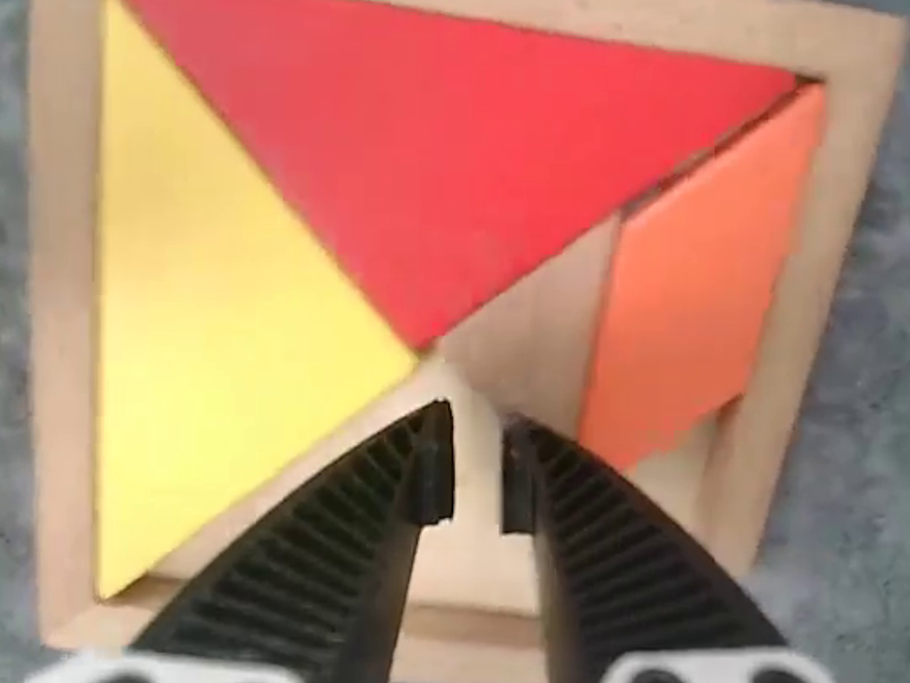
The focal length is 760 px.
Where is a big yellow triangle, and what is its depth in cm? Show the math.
Pixel: (241, 346)
Opposite edges: (99, 295), (360, 297)
Size in pixels = √((360 − 99)² + (297 − 295)²) = 261 px
True size ≈ 4.4 cm
Distance from the camera = focal length × true size / size in pixels = 760 × 4.4 / 261 = 12.8 cm
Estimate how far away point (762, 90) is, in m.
0.118
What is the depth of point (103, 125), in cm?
12.0
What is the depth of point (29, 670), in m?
0.149
